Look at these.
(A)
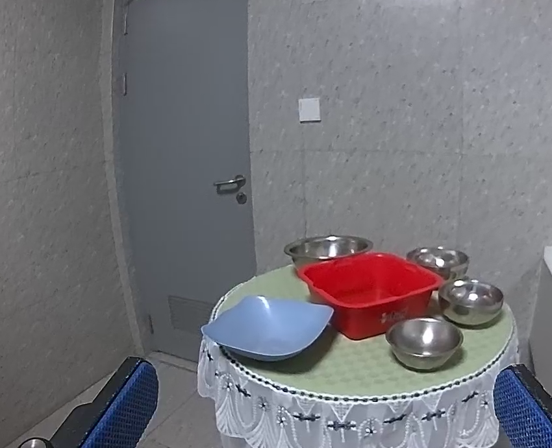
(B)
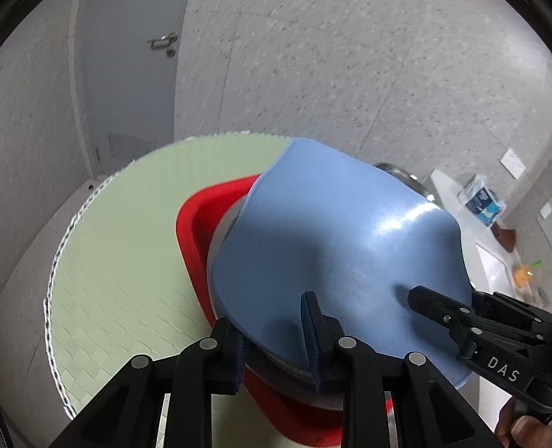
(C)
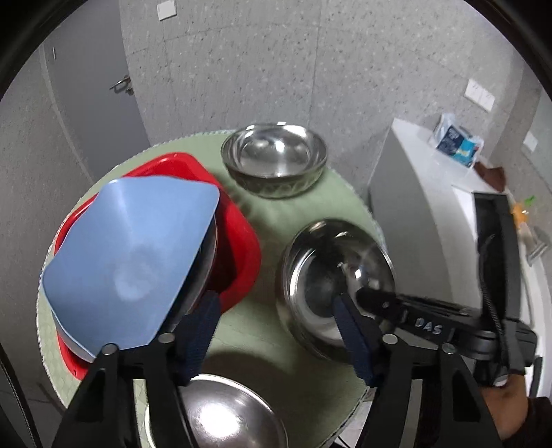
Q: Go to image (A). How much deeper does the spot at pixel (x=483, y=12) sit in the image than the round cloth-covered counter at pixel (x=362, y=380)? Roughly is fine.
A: 0.6 m.
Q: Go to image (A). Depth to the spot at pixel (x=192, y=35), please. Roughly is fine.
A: 1.7 m.
